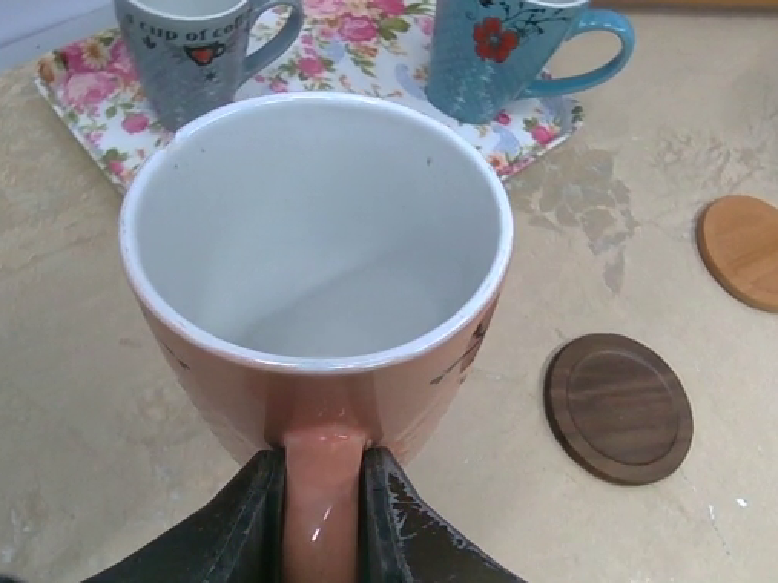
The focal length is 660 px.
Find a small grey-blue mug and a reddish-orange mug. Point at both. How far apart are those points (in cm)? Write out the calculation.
Small grey-blue mug: pixel (186, 17), depth ≈ 30.3 cm
Reddish-orange mug: pixel (316, 220), depth ≈ 17.6 cm
Offset across the image ≈ 13.8 cm
Depth offset = 30.3 - 17.6 = 12.7 cm
Straight-line distance = √(offset across the image² + depth offset²) = √(13.8² + 12.7²) = 18.8 cm
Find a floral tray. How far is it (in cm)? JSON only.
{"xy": [358, 54], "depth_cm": 44.3}
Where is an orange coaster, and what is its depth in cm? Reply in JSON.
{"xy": [755, 250], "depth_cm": 44.3}
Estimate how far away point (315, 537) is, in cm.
11.8
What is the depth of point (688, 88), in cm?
51.0
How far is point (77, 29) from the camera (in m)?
0.424
